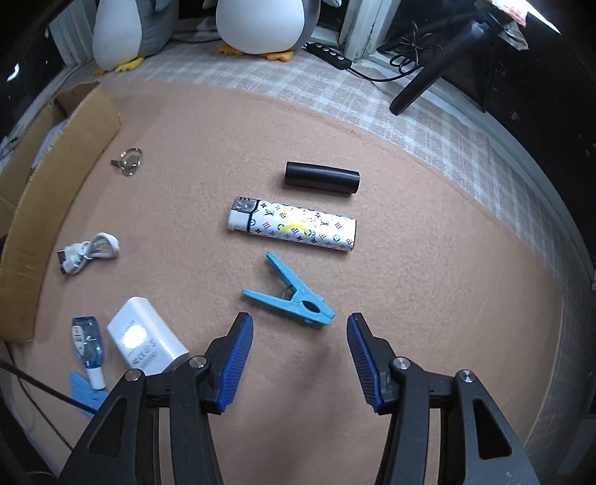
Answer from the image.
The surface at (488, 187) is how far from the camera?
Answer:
approximately 196 mm
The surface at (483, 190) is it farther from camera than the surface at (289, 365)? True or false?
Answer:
true
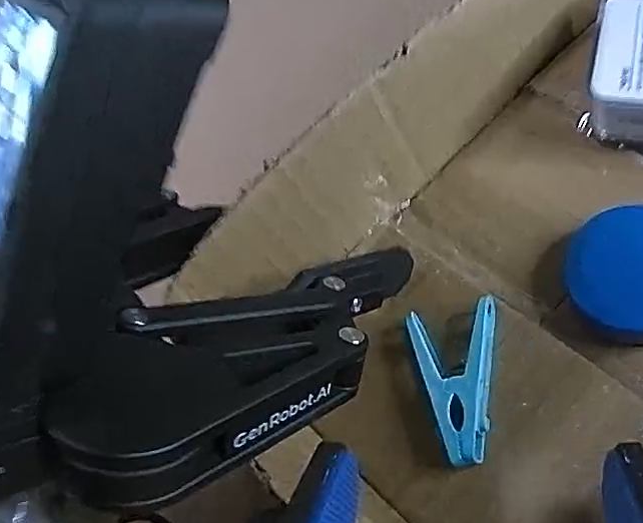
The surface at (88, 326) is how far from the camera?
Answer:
approximately 109 mm
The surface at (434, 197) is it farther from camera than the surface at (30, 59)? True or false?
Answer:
true
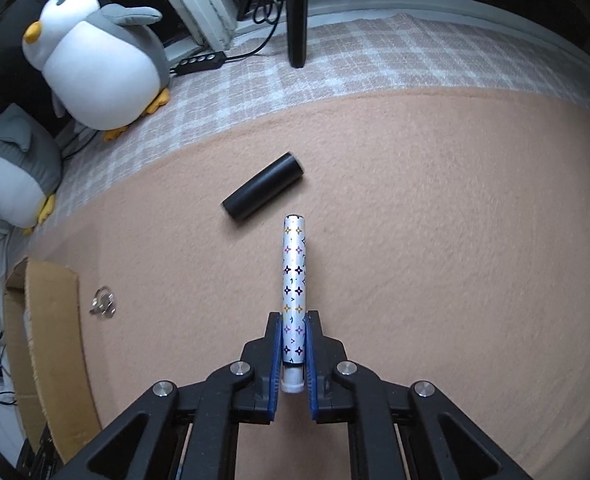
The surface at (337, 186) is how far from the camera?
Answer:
approximately 147 mm
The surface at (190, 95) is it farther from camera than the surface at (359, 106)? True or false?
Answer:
true
